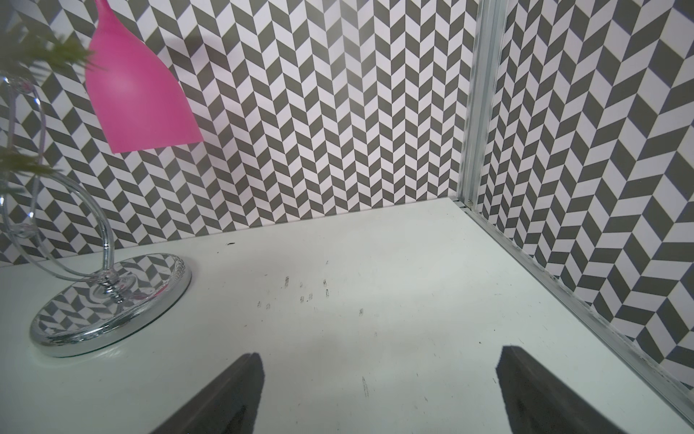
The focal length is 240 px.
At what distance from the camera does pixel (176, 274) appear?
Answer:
Around 13.5 in.
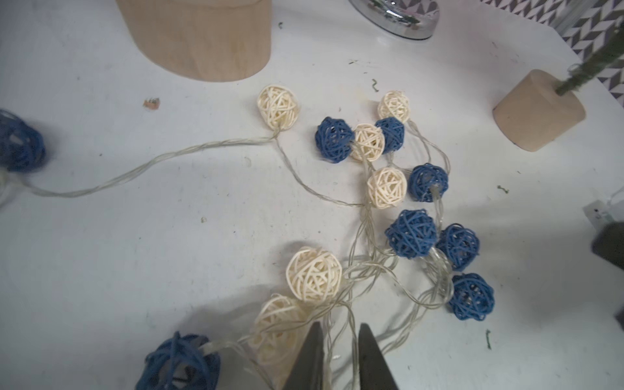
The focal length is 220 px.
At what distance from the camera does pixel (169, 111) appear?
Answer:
Around 6.4 in.
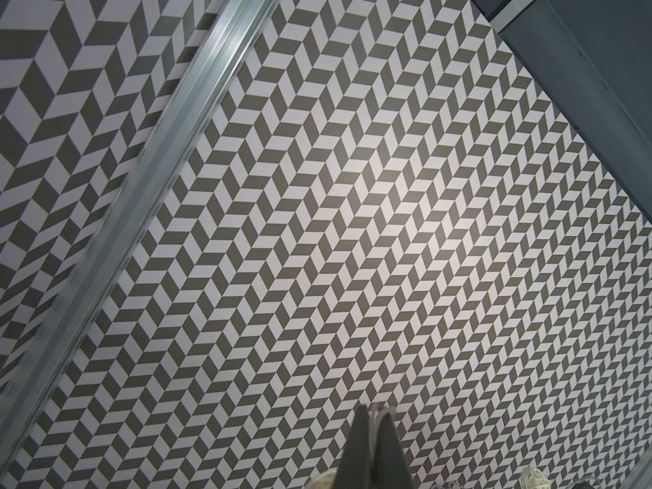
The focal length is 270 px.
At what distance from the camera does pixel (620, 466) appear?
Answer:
Around 22.7 in.
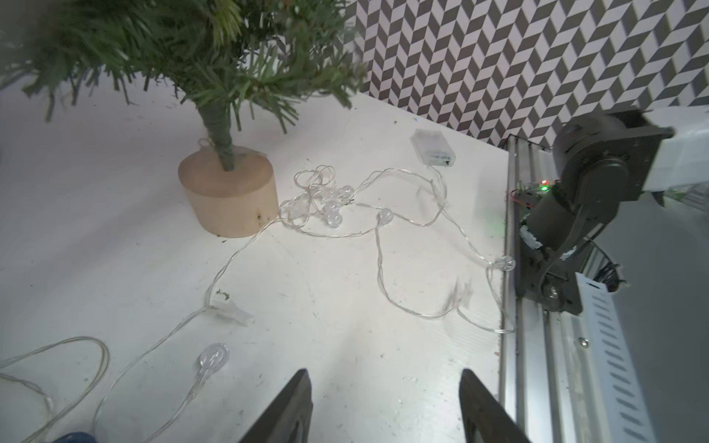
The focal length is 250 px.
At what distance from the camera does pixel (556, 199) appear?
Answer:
Around 10.4 in.
